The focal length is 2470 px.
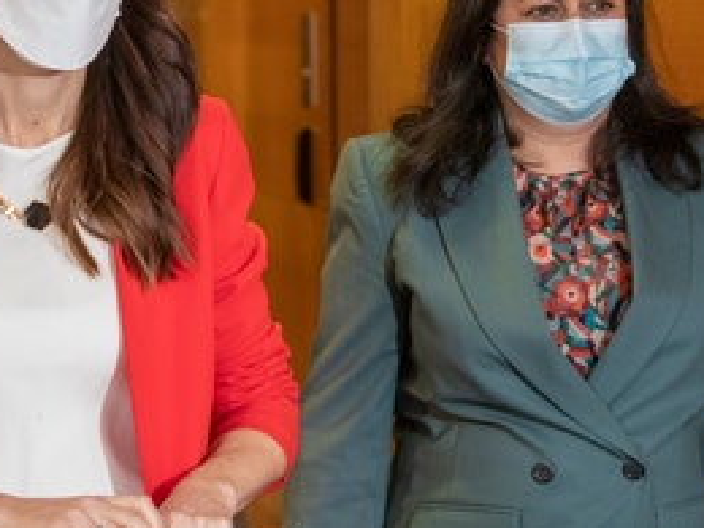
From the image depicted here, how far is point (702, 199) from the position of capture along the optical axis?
338 cm

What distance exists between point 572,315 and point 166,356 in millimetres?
928

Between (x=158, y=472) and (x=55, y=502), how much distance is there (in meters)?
0.20

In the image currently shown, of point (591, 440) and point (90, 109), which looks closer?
point (90, 109)

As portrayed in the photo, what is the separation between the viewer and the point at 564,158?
348 centimetres

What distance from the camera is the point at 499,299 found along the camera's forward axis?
3274mm

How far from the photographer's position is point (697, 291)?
330 cm

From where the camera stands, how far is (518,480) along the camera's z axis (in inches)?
129

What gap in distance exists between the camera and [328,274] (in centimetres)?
348

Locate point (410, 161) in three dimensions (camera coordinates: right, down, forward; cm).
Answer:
(8, -14, 346)

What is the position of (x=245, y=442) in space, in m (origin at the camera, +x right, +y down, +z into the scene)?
(-0.11, 0.19, 2.56)

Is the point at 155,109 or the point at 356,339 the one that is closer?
the point at 155,109

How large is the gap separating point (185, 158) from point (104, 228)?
0.46 ft

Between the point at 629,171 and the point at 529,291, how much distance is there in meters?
0.25

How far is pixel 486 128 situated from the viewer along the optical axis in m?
3.48

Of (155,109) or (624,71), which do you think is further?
(624,71)

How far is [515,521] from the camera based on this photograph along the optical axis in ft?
10.7

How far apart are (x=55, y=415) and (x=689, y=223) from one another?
3.70 ft

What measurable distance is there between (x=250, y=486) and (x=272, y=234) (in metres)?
4.35

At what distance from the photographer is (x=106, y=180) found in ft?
8.44

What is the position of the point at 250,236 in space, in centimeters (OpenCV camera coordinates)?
(-11, -3, 268)

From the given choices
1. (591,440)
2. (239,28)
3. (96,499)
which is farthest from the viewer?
(239,28)

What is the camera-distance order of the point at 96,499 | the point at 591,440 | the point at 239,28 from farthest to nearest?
the point at 239,28 > the point at 591,440 > the point at 96,499
